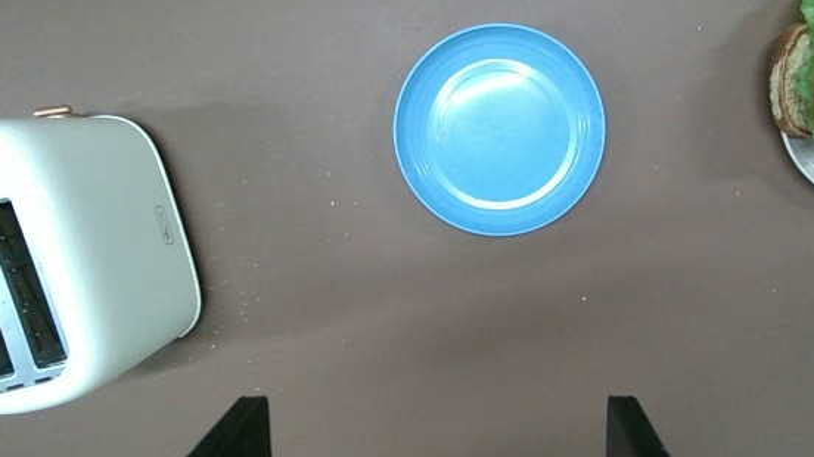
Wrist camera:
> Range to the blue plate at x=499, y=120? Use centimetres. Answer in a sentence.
The blue plate at x=499, y=120 sits 54.8cm from the camera.
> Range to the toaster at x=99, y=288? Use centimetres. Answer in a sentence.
The toaster at x=99, y=288 sits 43.2cm from the camera.
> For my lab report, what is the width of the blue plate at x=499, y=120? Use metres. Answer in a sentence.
To fit around the blue plate at x=499, y=120, the fingers should spread 0.196m.
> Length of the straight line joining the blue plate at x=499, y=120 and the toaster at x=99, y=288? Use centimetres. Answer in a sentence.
The actual distance between the blue plate at x=499, y=120 and the toaster at x=99, y=288 is close to 36.0cm.
